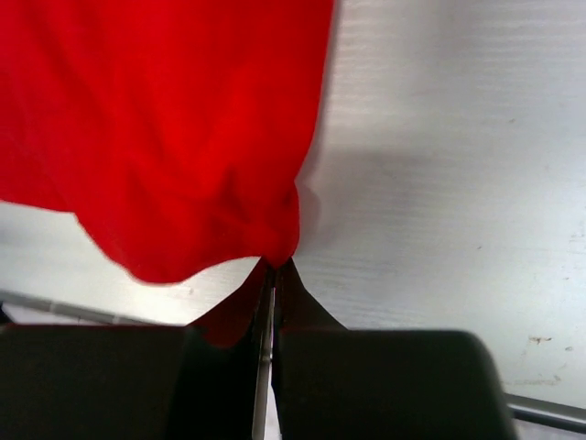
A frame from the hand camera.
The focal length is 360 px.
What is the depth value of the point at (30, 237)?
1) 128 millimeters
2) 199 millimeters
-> 2
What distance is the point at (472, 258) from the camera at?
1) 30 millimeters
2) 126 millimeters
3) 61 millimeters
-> 2
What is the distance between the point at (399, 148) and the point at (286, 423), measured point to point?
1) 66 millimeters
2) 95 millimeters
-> 2
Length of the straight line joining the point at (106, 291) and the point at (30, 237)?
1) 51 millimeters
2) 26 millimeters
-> 1
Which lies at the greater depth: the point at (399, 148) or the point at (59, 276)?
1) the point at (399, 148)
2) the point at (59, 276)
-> 2
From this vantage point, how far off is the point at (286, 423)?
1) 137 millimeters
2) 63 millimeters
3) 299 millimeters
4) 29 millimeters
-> 4
